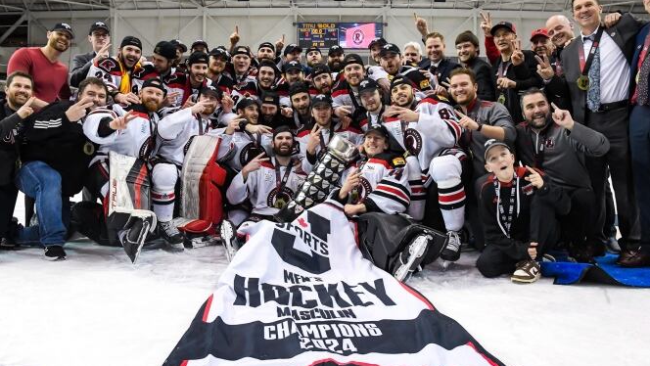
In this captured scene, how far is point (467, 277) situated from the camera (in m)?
2.58

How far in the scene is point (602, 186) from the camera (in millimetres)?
2951

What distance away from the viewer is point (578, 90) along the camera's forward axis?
2996 mm

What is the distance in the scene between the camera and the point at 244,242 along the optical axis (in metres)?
3.09

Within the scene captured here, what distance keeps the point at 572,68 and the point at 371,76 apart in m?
1.77

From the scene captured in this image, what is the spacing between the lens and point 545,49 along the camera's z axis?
362 cm

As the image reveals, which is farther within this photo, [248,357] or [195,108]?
[195,108]

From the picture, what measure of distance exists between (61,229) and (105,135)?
67 centimetres

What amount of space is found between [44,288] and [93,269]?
430mm

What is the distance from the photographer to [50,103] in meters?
3.37

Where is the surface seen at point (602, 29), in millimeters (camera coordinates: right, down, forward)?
(1744, -962, 2912)

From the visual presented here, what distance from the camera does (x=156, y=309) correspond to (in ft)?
6.57

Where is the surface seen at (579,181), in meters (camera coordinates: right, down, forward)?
(1.55, -0.01, 2.82)

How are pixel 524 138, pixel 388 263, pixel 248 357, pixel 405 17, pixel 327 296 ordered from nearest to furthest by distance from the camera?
pixel 248 357 → pixel 327 296 → pixel 388 263 → pixel 524 138 → pixel 405 17

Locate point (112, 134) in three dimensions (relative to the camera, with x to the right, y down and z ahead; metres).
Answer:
(-1.44, -0.33, 3.20)

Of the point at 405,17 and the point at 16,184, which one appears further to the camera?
the point at 405,17

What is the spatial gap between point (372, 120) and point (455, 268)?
1.37 metres

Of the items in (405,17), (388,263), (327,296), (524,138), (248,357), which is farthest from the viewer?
(405,17)

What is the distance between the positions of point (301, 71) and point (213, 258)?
2.13m

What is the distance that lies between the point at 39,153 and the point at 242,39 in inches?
510

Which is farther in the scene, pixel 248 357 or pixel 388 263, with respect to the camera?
pixel 388 263

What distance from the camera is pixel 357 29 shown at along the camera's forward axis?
14623mm

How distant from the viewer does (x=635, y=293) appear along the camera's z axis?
2228 millimetres
